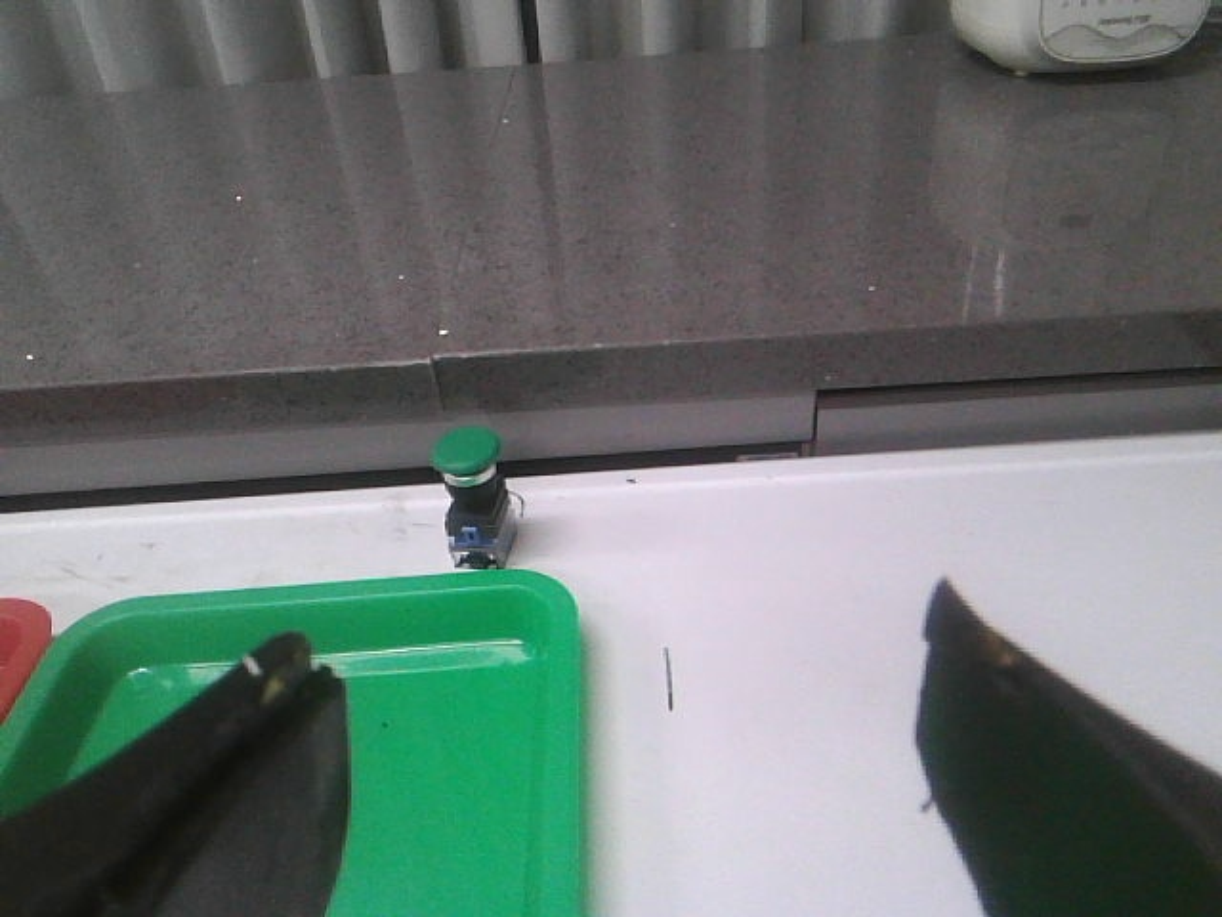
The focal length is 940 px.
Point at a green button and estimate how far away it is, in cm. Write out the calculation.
Pixel: (468, 449)
Edge pixels: (432, 451), (499, 451)
Apparent size = 499 − 432 = 67 px
True size ≈ 3.5 cm
Distance from the camera = focal length × true size ÷ apparent size = 940 × 3.5 ÷ 67 = 49.1 cm
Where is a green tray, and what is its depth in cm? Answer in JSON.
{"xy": [461, 663], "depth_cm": 46.8}
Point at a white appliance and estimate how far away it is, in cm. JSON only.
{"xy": [1028, 37], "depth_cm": 82.8}
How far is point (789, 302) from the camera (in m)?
0.56
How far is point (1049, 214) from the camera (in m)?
0.64
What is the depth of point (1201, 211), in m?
0.63
